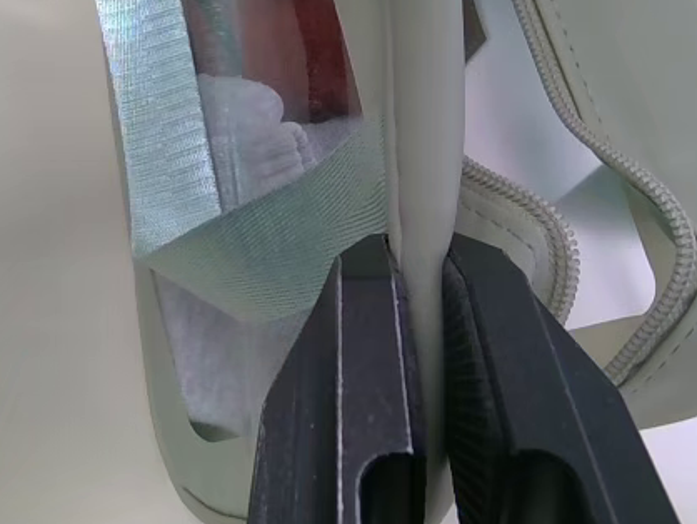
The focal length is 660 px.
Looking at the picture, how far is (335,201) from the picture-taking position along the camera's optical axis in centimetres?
10.4

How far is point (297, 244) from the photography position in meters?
0.115

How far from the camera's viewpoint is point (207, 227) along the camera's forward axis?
128 millimetres

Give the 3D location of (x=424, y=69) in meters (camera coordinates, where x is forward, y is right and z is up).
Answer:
(0.083, 0.010, 0.025)

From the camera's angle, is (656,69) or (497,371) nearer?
(497,371)

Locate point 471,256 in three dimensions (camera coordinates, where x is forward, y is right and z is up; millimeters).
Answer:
(79, 15, 1)

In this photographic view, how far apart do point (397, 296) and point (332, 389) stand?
0.044 feet

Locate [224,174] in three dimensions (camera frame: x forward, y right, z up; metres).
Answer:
(0.146, -0.028, 0.020)

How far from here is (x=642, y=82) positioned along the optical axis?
0.359ft

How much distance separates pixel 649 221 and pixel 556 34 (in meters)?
0.034

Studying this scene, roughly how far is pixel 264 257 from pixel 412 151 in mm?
47

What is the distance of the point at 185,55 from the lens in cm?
15.6

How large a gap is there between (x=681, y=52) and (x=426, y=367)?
0.256 ft

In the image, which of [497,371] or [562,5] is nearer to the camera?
[497,371]

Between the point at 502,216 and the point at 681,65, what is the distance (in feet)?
0.159

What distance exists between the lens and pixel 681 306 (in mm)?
89

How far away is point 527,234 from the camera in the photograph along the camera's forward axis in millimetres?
94

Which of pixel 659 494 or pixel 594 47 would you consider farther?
pixel 594 47

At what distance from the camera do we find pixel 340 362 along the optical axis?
0.214 ft

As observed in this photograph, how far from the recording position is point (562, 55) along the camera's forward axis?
0.106 m
